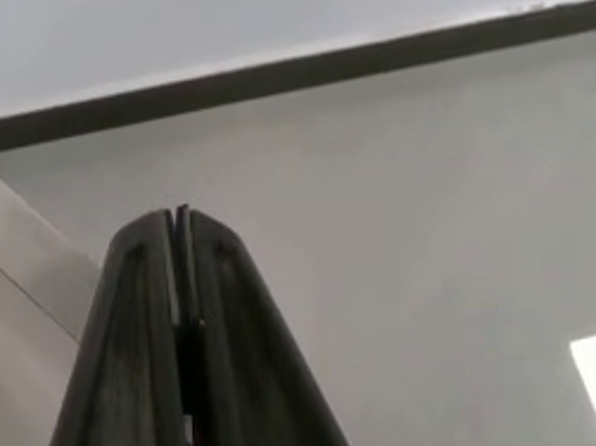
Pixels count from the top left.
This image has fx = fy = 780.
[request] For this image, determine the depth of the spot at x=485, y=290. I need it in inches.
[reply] Approx. 42.7 inches
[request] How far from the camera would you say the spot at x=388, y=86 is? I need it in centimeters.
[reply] Approx. 113.9 centimeters
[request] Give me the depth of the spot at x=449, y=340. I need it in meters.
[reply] Approx. 1.056 meters
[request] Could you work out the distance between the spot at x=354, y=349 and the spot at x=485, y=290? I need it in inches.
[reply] Approx. 7.5 inches
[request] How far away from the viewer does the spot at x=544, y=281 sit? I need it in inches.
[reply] Approx. 43.6 inches
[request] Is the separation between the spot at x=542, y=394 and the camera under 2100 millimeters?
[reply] Yes
